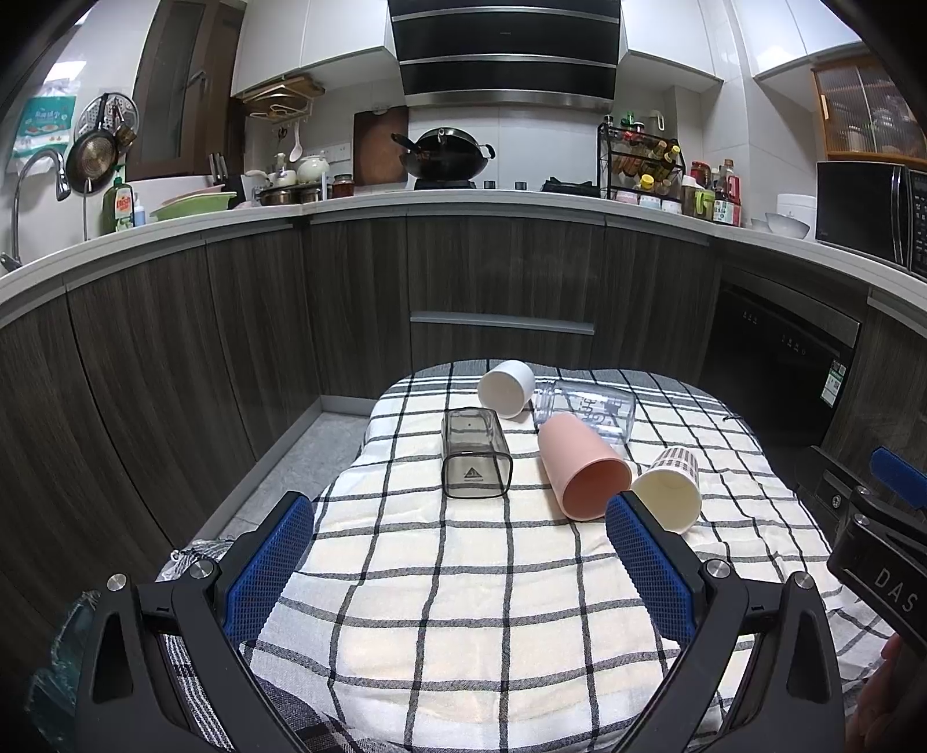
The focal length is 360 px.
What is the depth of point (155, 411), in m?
0.560
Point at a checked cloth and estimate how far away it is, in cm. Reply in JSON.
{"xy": [433, 623], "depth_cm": 22.2}
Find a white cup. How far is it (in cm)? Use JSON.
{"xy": [507, 388], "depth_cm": 46.4}
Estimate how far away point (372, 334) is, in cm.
119.1
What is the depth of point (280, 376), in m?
1.063
